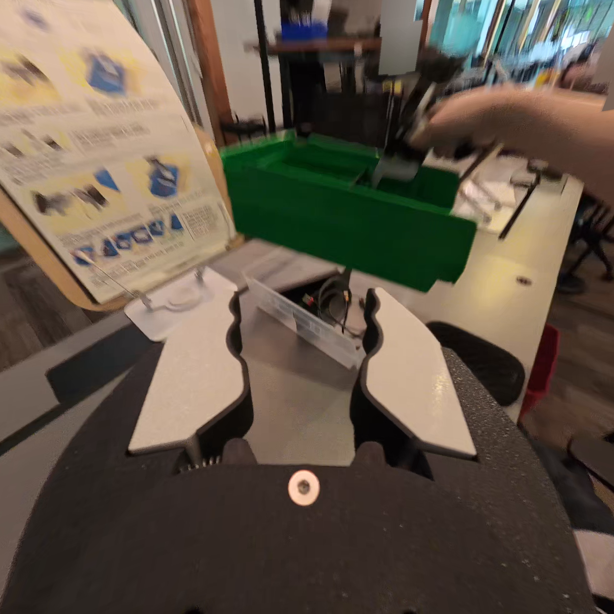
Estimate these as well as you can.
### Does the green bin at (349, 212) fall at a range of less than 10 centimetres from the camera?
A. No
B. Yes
A

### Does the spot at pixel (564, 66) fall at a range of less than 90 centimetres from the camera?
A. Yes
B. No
B

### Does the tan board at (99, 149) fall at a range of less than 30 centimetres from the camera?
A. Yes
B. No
B

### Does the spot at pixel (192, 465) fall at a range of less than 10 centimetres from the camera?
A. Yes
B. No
A

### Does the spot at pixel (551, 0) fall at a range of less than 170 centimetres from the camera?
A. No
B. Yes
A

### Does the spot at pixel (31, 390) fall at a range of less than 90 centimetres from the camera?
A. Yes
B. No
A

